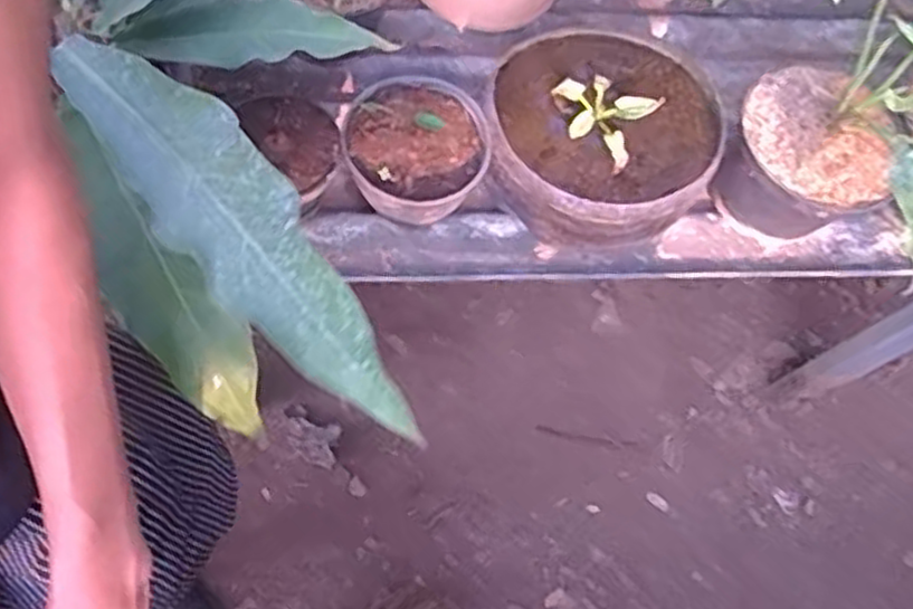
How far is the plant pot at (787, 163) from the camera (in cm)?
87.9
